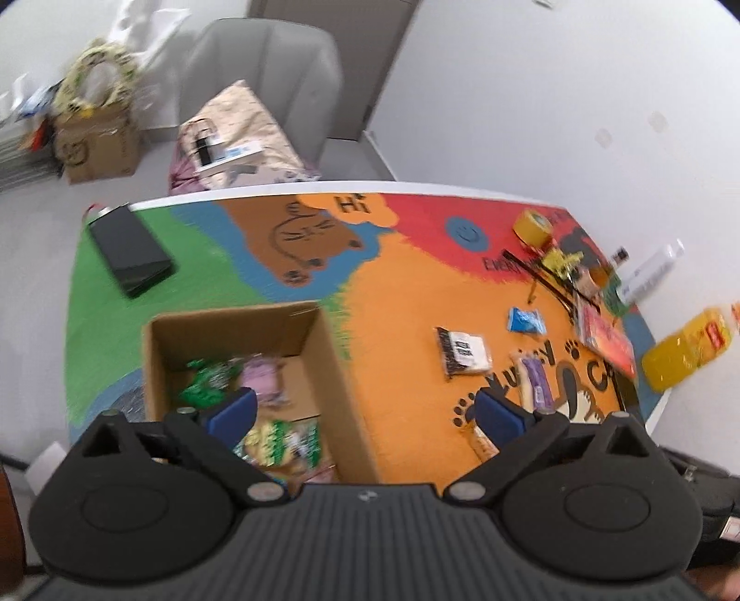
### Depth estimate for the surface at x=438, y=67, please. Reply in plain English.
1.355 m or so.

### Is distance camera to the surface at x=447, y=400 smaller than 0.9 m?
Yes.

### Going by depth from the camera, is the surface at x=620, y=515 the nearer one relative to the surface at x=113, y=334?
Yes.

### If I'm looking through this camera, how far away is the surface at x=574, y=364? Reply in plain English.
0.526 m, roughly.

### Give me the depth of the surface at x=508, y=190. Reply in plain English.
1.164 m or so.

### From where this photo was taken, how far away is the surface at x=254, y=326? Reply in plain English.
I'd say 0.294 m.

